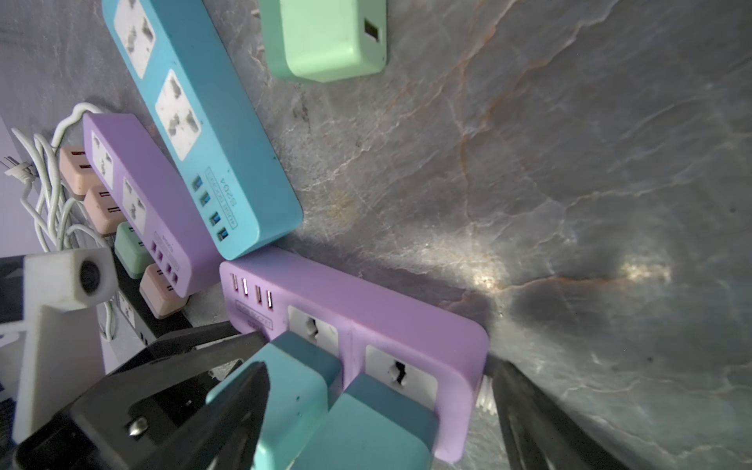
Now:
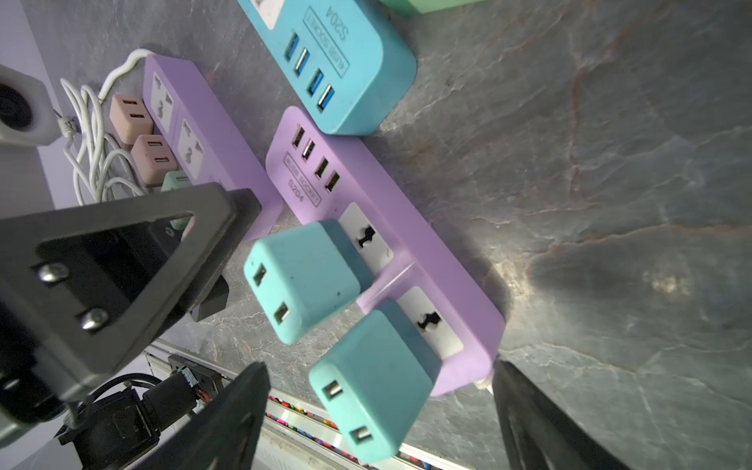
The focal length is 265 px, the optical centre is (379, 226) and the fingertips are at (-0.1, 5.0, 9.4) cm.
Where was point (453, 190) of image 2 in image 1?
[376, 243]
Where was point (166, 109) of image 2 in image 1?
[108, 167]
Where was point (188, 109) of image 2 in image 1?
[128, 169]
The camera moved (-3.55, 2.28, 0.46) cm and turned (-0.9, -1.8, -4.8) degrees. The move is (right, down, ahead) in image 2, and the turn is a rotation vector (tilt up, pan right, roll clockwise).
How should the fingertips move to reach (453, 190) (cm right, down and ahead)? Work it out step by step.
In image 1: (376, 243)
Lens distortion: small
Without the rotation = (376, 243) rotated by (0.9, 1.8, 4.8) degrees = (383, 239)
Shift in x = 383 - 453 = -70 px
Pixels from centre = 383 - 379 = 4 px
Depth = (focal length * move right - pixels from centre * move ahead) / shift = (265 * (-3.55) - 4 * 0.46) / (-70) = (-940.75 - 1.84) / (-70) = -942.59 / (-70) = 13.5 cm
Right of the camera = (x - centre x) * depth / focal length = (453 - 379) * 13.5 / 265 = 3.8 cm
Down from the camera = (y - centre y) * depth / focal length = (190 - 226) * 13.5 / 265 = -1.8 cm
Offset = (right, down, depth) - fingertips = (3.8, -1.8, 13.5) - (-0.1, 5.0, 9.4) = (3.9, -6.8, 4.1) cm
If I closed now, would that point be between the fingertips? no
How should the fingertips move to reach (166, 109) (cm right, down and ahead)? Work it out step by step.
In image 1: (108, 167)
Lens distortion: small
Without the rotation = (108, 167) rotated by (0.9, 1.8, 4.8) degrees = (129, 143)
Shift in x = 129 - 166 = -37 px
Pixels from centre = 129 - 379 = -250 px
Depth = (focal length * move right - pixels from centre * move ahead) / shift = (265 * (-3.55) - (-250) * 0.46) / (-37) = (-940.75 - (-115)) / (-37) = -825.75 / (-37) = 22.3 cm
Right of the camera ~ -18.0 cm
Down from the camera ~ -9.3 cm
Offset = (right, down, depth) - fingertips = (-18.0, -9.3, 22.3) - (-0.1, 5.0, 9.4) = (-17.9, -14.3, 12.9) cm
If I closed now, would that point be between the fingertips? no
